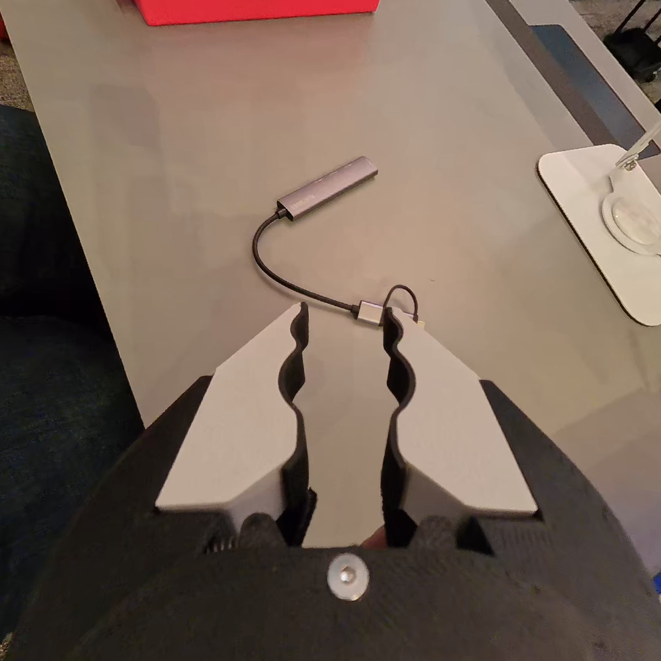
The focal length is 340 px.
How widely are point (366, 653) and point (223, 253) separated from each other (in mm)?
267

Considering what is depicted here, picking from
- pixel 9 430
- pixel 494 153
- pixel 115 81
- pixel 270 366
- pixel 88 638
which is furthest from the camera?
pixel 494 153

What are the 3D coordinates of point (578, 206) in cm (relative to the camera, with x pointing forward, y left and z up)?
(37.8, -28.1, 13.9)

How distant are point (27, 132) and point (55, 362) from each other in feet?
0.740

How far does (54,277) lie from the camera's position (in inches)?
13.30

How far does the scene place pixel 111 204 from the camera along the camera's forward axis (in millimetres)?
269

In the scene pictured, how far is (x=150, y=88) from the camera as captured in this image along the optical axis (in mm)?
317

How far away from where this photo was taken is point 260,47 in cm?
36.6

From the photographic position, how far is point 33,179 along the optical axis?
32.3 centimetres

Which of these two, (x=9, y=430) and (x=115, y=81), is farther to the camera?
(x=115, y=81)

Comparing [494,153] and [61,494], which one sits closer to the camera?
[61,494]

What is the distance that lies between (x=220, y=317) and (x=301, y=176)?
0.506 ft

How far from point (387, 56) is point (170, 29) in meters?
0.230

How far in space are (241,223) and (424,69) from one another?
31.5cm

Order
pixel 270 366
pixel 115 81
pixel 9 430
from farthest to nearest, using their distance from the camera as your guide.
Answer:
pixel 115 81, pixel 9 430, pixel 270 366

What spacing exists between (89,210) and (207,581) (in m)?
0.295

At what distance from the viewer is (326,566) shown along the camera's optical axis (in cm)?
5.0

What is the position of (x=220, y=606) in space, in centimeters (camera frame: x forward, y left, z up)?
(4.6, 1.5, -3.8)

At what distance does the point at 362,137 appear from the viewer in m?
0.350

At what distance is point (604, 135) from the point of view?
0.445m

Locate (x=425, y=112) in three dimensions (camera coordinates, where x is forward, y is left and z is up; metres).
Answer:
(0.385, -0.107, 0.242)

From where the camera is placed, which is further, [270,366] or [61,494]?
[61,494]

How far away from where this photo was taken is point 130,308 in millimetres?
244
